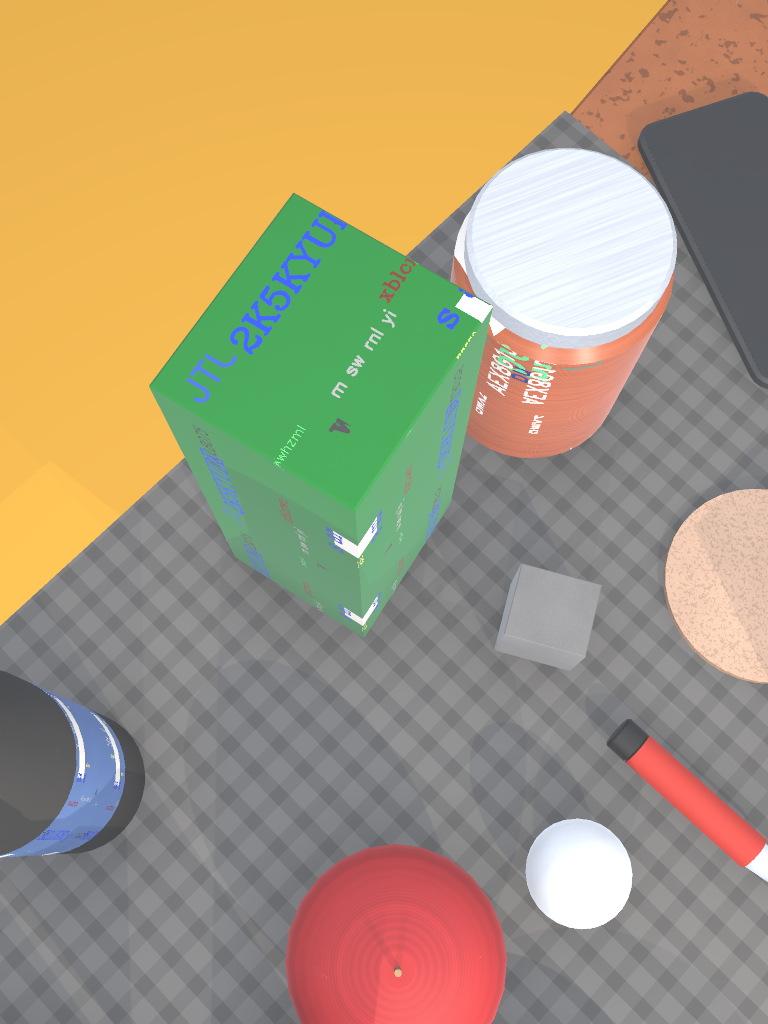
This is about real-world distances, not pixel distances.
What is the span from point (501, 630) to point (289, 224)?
22.1 cm

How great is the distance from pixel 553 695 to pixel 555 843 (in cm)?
7.3

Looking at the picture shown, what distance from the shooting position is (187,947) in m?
0.466

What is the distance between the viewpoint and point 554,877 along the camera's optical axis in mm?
438

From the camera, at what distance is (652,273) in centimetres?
40.7

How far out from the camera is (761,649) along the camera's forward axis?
499 millimetres

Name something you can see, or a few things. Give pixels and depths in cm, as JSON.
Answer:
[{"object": "marker", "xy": [690, 797], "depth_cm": 47.0}, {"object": "box", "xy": [327, 408], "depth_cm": 31.6}]

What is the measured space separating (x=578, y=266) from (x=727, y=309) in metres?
0.164

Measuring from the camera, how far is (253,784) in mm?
485

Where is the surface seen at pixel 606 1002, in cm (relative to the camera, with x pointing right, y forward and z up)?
(9.2, 46.1, -20.3)

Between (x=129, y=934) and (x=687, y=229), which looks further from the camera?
(x=687, y=229)

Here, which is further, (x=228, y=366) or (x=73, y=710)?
(x=73, y=710)

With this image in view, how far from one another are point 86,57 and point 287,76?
271 mm

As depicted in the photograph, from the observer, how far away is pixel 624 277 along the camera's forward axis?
0.407 metres

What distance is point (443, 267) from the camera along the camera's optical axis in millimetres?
556

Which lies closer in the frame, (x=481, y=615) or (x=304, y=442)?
(x=304, y=442)

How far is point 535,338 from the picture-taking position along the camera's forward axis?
1.347 feet

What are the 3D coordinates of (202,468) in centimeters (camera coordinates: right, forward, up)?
(-6.1, 37.8, 1.5)
